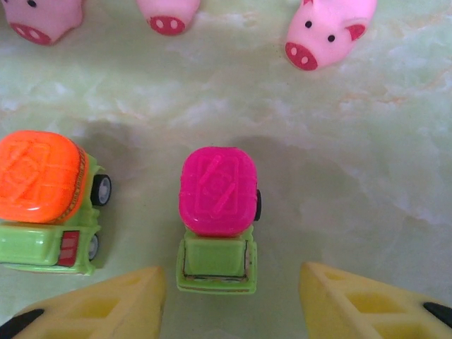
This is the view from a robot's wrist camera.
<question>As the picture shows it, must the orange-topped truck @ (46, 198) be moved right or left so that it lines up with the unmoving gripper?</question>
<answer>Right.</answer>
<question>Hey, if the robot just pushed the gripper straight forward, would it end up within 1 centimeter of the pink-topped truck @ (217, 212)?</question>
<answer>No.</answer>
